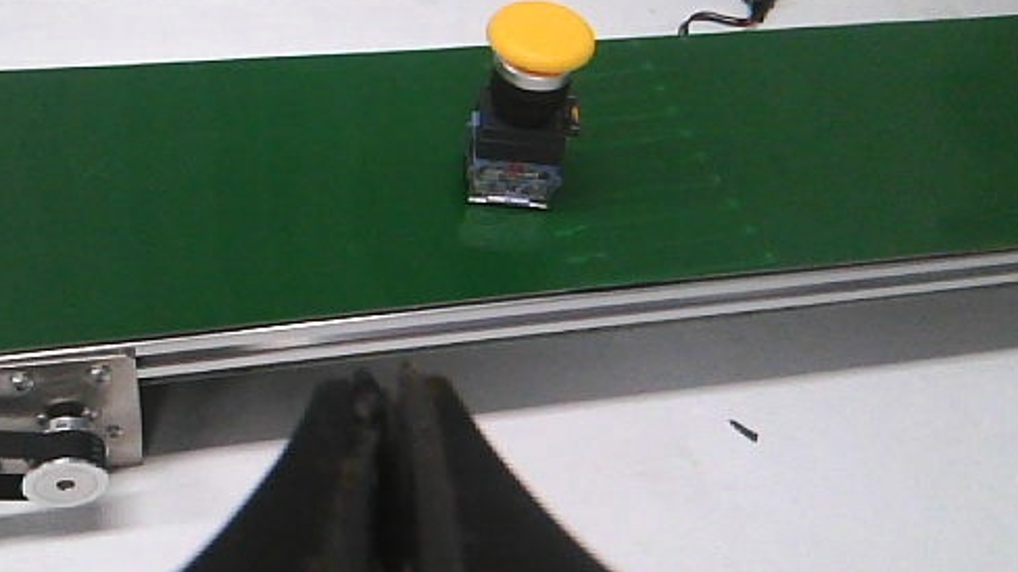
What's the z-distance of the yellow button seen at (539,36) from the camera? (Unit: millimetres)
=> 357 millimetres
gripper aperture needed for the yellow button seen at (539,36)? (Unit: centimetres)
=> 3.7 centimetres
